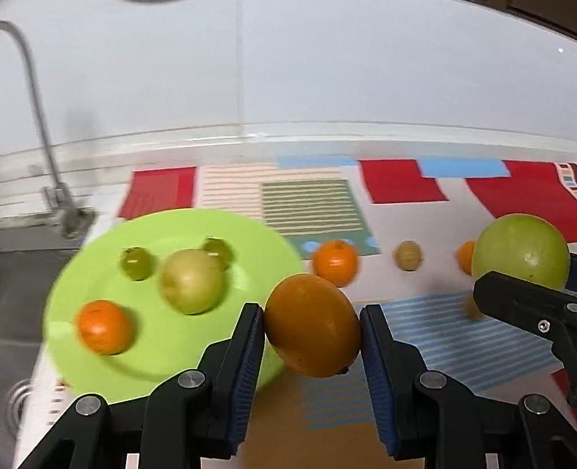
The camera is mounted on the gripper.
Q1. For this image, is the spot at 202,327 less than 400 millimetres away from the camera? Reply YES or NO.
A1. YES

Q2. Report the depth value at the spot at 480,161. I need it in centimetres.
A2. The camera is separated from the spot at 480,161 by 47.0 centimetres.

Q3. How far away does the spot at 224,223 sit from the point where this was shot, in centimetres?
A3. Seen from the camera, the spot at 224,223 lies at a depth of 33.8 centimetres.

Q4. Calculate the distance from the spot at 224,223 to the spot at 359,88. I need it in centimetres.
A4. Between the spot at 224,223 and the spot at 359,88, the distance is 24.5 centimetres.

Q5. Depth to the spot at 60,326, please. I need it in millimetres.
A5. The spot at 60,326 lies at roughly 228 millimetres from the camera.

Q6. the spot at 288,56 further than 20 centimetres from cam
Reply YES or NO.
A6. YES

